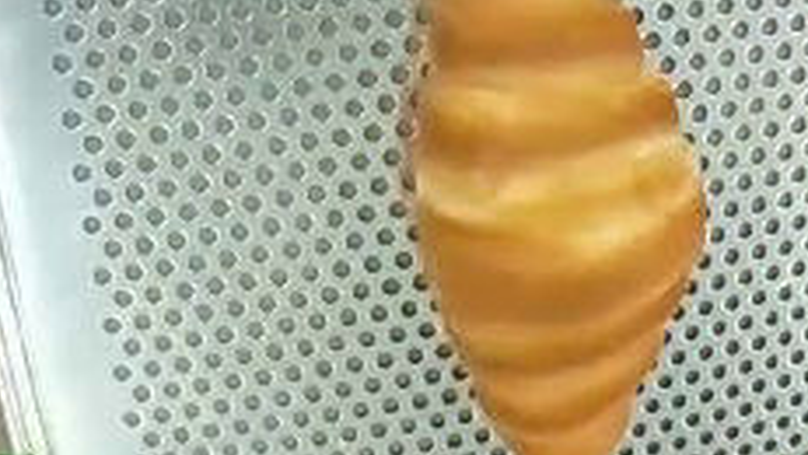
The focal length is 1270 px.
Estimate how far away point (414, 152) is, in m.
0.315
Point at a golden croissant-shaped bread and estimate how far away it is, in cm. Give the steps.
Location: (557, 173)
Opposite edges: (422, 233), (687, 144)
Span in pixels = √((687 - 422)² + (233 - 144)²) = 280 px
Actual span ≈ 6.4 cm
Distance from the camera = focal length × actual span / span in pixels = 1270 × 6.4 / 280 = 29.0 cm
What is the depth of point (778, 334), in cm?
34.6
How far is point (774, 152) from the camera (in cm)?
33.0
